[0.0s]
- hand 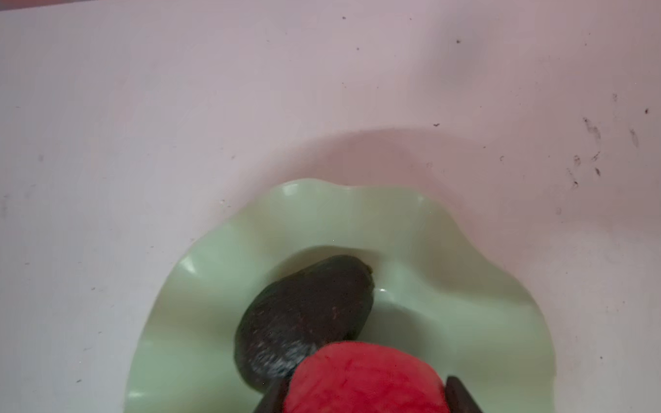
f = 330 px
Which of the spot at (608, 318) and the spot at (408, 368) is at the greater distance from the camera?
the spot at (608, 318)
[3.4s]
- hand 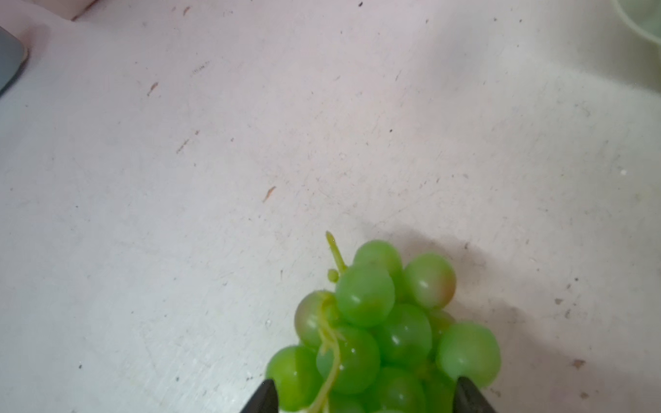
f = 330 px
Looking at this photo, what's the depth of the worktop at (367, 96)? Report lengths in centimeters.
~17.5 cm
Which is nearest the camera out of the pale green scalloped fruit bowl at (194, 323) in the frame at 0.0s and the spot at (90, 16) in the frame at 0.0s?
the pale green scalloped fruit bowl at (194, 323) in the frame at 0.0s
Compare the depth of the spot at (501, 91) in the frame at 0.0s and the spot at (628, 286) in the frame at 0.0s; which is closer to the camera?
the spot at (628, 286) in the frame at 0.0s
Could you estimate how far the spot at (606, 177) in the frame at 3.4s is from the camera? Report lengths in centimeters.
~12.4 cm
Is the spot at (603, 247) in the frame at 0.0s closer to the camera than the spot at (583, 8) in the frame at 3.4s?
no
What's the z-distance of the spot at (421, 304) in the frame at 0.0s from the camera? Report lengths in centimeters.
~20.8 cm
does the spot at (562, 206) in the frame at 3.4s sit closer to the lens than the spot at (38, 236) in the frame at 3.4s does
yes
